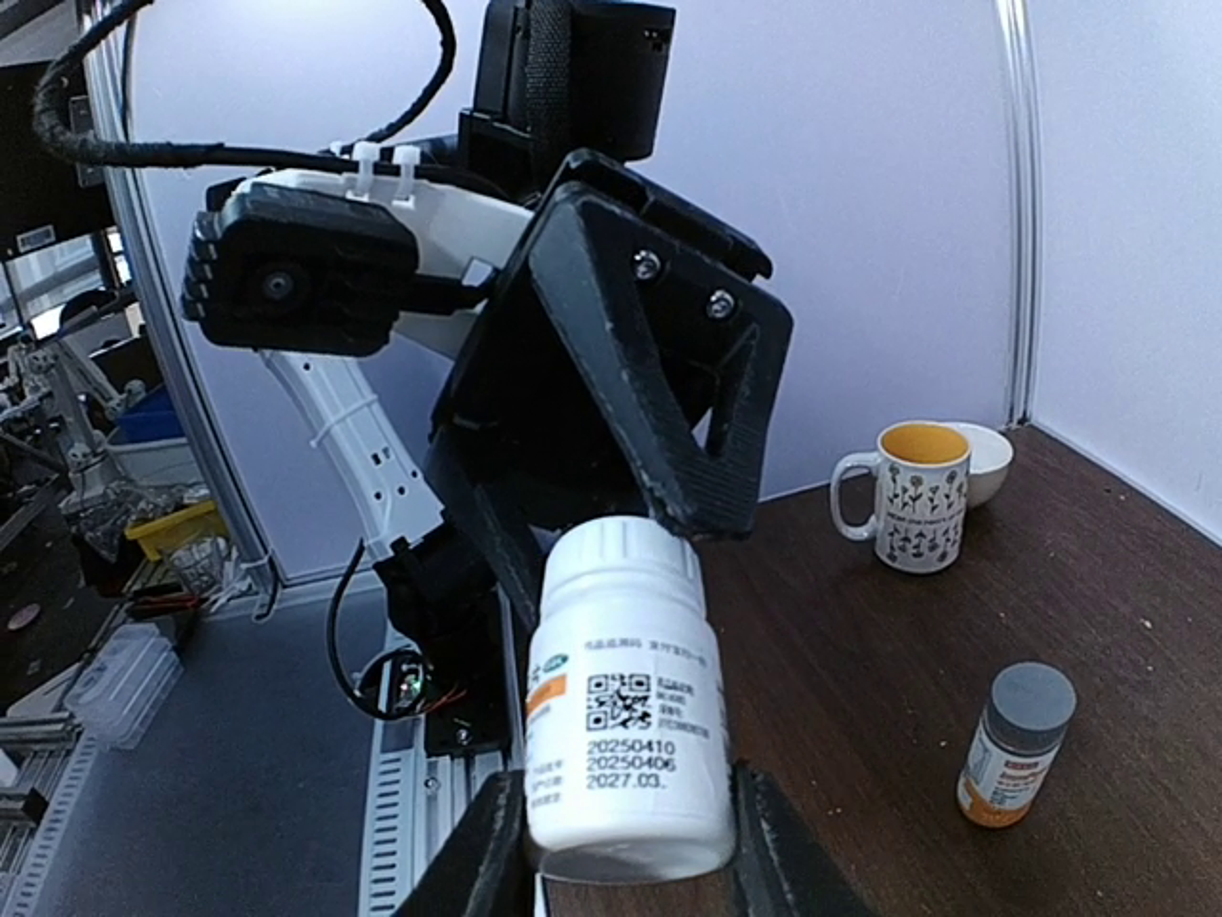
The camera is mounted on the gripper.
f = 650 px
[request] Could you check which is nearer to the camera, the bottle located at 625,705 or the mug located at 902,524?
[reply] the bottle
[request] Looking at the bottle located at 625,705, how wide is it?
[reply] 2.9 cm
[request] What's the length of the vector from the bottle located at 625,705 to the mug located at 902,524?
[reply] 51.5 cm
